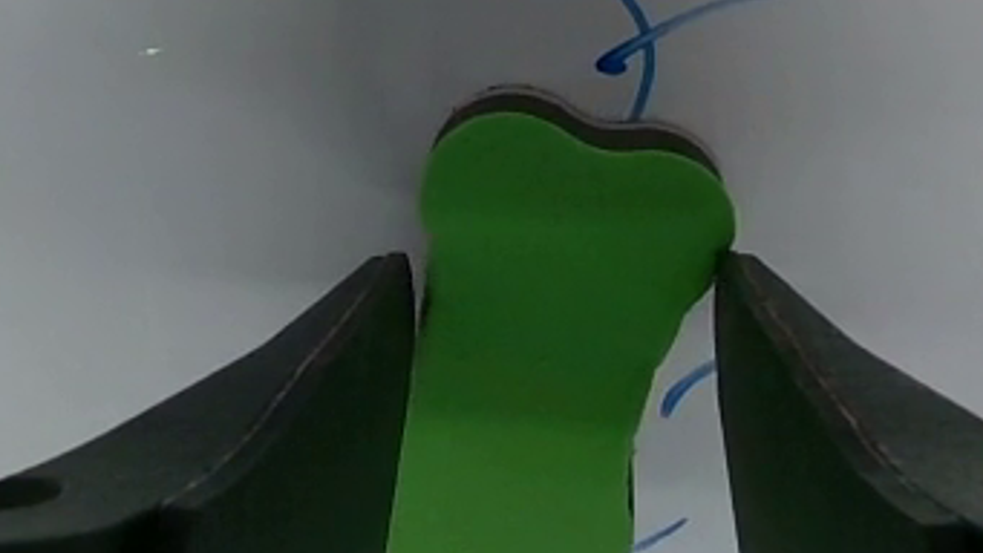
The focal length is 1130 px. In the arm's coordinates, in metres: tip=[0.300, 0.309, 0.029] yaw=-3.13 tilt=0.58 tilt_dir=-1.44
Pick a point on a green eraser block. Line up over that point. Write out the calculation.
Green eraser block: at (580, 228)
Going straight down, the gripper lands at: (557, 288)
Gap right in the image ≈ 0.003 m
Gap up in the image ≈ 0.012 m
Image right, in the arm's axes = (cos(yaw), sin(yaw)) = (cos(-3.13), sin(-3.13)) = (-1.000, -0.012)
Image up, in the arm's axes = (-sin(yaw), cos(yaw)) = (0.012, -1.000)
Move = gap right × image right + gap up × image up = 0.003 × (-1.000, -0.012) + 0.012 × (0.012, -1.000) = (-0.003, -0.012) m
New position = tip + move = (0.300, 0.309) + (-0.003, -0.012) = (0.297, 0.297) m
Distance to move = √((-0.003)² + (-0.012)²) = 0.012 m
Lined up before the move (within 0.02 m)? 0.012 < 0.02, so yes
